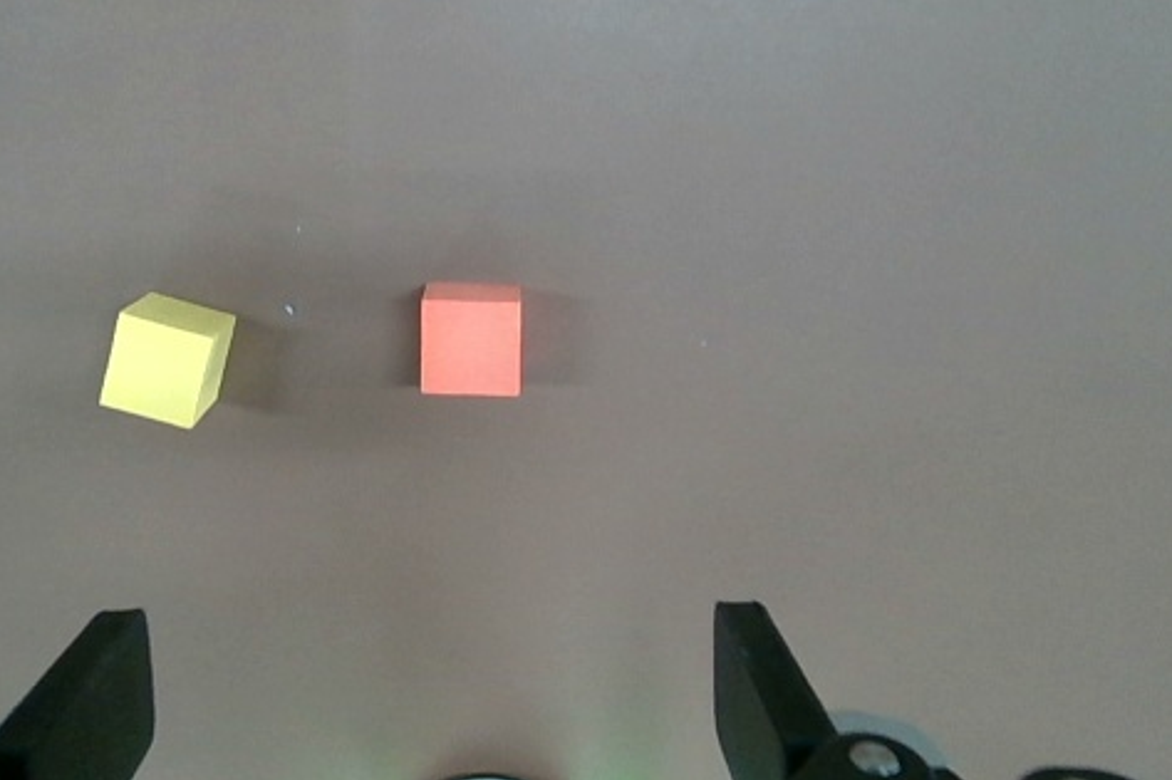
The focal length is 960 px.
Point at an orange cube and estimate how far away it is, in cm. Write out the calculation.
Position in the image: (472, 320)
Endpoints: (422, 339), (519, 339)
Size in the image = 519 − 422 = 97 px
Real size ≈ 6.0 cm
Depth = focal length × real size / size in the image = 960 × 6.0 / 97 = 59.4 cm
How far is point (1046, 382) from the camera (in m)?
0.662
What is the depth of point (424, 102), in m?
0.624
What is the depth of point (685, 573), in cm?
68.8
